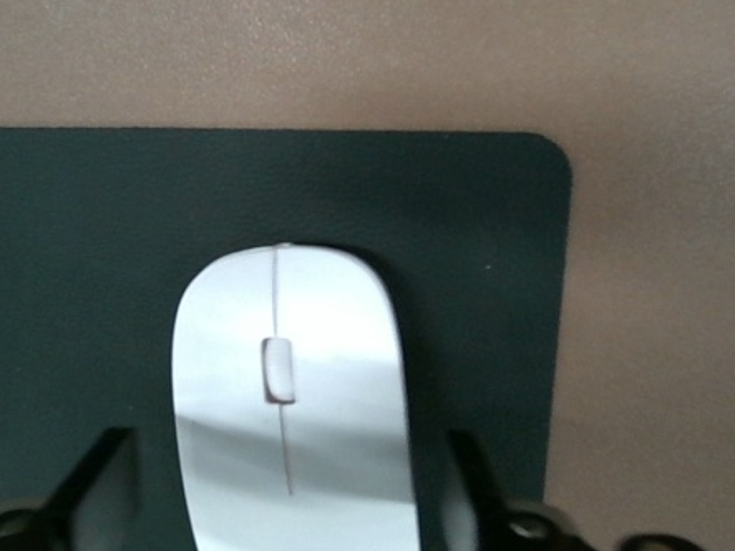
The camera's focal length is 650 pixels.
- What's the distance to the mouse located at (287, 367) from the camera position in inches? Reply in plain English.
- It's roughly 5.8 inches from the lens.
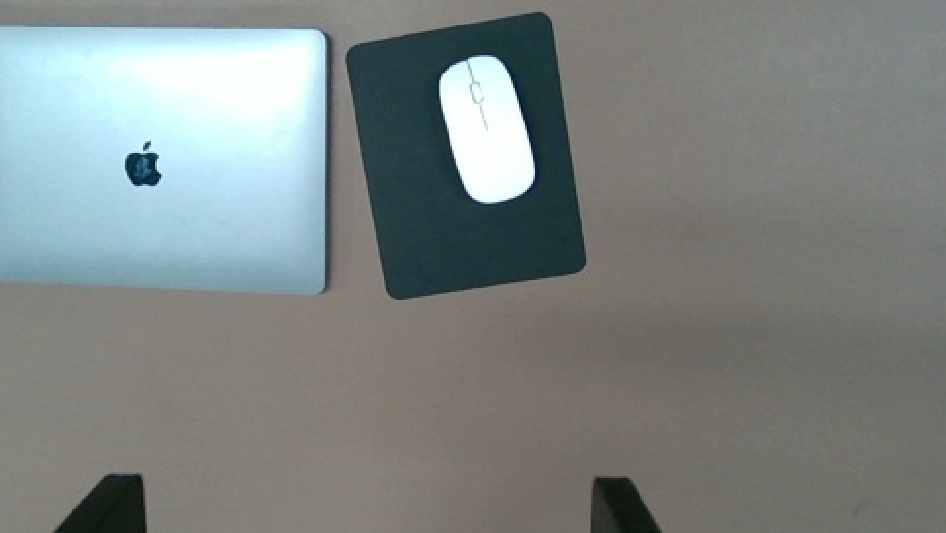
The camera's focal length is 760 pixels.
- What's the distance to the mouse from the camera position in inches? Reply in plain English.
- It's roughly 22.8 inches from the lens.
